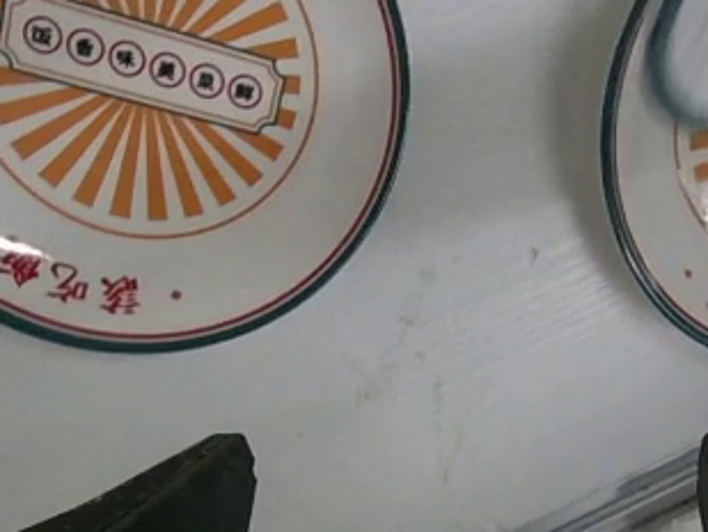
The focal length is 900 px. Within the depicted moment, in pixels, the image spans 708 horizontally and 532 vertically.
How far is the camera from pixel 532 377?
0.367 meters

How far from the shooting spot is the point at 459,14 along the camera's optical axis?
33.0cm

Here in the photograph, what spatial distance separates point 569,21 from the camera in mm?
336

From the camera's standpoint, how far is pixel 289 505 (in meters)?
0.366

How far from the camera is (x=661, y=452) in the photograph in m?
0.385

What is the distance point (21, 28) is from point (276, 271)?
111mm

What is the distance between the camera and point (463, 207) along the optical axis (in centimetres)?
34.7

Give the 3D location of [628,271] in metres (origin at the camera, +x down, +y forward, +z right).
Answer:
(0.002, 0.363, 0.114)

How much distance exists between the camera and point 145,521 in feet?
0.364

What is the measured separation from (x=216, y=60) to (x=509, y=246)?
12.7 centimetres

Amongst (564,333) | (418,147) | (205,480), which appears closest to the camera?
(205,480)

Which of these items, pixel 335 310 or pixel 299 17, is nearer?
pixel 299 17

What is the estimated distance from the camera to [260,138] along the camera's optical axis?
1.080 feet

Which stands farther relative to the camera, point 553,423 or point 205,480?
point 553,423

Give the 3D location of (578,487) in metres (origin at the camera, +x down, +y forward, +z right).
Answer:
(0.098, 0.383, 0.099)

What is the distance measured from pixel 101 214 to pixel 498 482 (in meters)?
0.190

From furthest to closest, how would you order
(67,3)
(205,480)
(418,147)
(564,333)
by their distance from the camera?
(564,333)
(418,147)
(67,3)
(205,480)

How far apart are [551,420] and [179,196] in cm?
17.4

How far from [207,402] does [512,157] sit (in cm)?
14.9

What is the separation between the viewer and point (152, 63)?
318 millimetres

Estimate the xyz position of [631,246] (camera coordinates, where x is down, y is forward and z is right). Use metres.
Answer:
(-0.008, 0.348, 0.110)

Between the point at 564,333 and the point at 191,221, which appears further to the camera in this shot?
the point at 564,333

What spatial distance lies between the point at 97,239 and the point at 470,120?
0.139m
